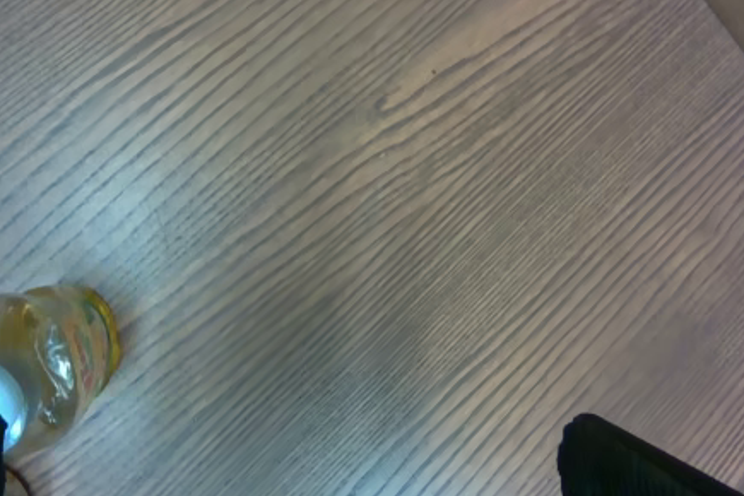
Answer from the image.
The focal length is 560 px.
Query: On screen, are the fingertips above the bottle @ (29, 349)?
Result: no
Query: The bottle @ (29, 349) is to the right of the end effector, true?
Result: no
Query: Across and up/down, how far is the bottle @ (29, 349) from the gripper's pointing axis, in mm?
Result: left: 90, then down: 41
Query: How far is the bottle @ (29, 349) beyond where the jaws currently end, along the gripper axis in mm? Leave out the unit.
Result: 82
